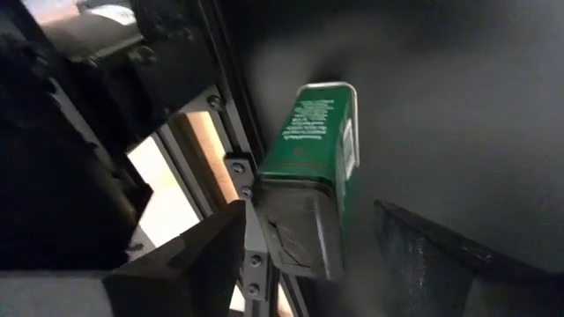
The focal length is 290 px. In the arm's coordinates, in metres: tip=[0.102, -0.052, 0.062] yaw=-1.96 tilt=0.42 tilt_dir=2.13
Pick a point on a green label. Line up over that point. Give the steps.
Green label: at (313, 150)
Spot straight below the gripper: (310, 210)
Gap right in the image ≈ -0.003 m
Gap up in the image ≈ 0.020 m
Image right, in the arm's axes = (cos(yaw), sin(yaw)) = (cos(-1.96), sin(-1.96)) = (-0.379, -0.925)
Image up, in the arm's axes = (-sin(yaw), cos(yaw)) = (0.925, -0.379)
Move = gap right × image right + gap up × image up = -0.003 × (-0.379, -0.925) + 0.020 × (0.925, -0.379) = (0.020, -0.005) m
Target = tip + move = (0.102, -0.052) + (0.020, -0.005) = (0.122, -0.057) m
Distance to move = √(0.020² + (-0.005)²) = 0.021 m
Lined up before moving (within 0.02 m)? 0.021 ≥ 0.02, so no
